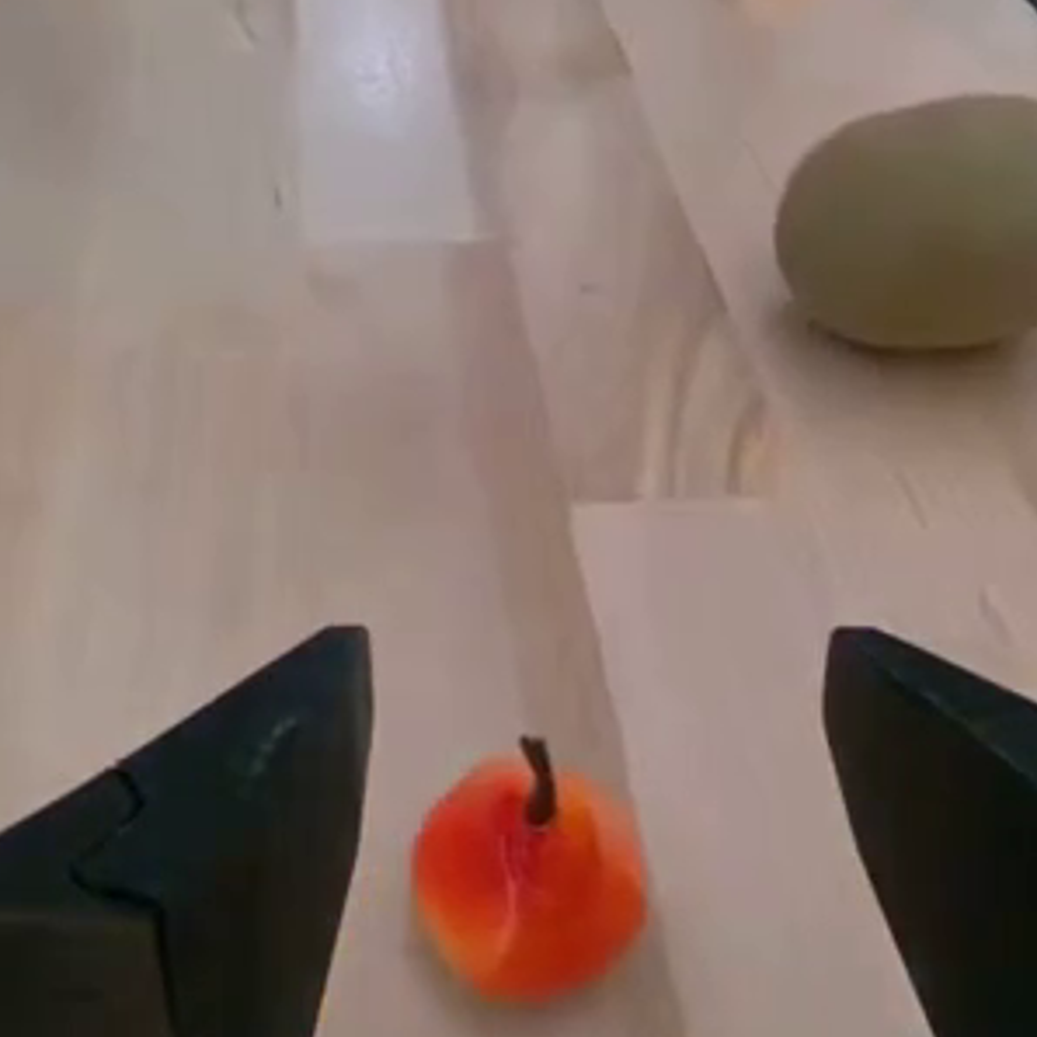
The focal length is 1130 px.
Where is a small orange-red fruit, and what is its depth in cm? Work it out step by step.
Position in the image: (530, 875)
Endpoints: (443, 795), (615, 967)
Size in the image = √((615 - 443)² + (967 - 795)²) = 243 px
True size ≈ 3.2 cm
Distance = focal length × true size / size in the image = 1130 × 3.2 / 243 = 14.9 cm
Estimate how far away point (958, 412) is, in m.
0.235
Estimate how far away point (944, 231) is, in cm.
21.9
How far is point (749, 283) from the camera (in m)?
0.257
